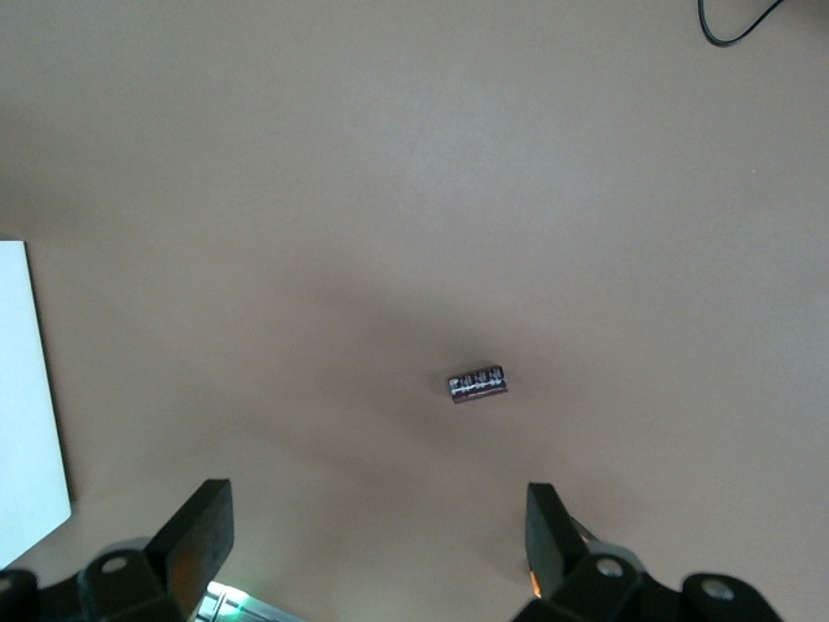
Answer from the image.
<question>Looking down the gripper's axis, how far ahead of the tips is the dark stubby cylinder near (478,384)?</question>
<answer>about 38.3 centimeters</answer>
<question>sideways offset the dark stubby cylinder near (478,384) vs gripper</question>
<answer>right by 8.1 centimeters</answer>
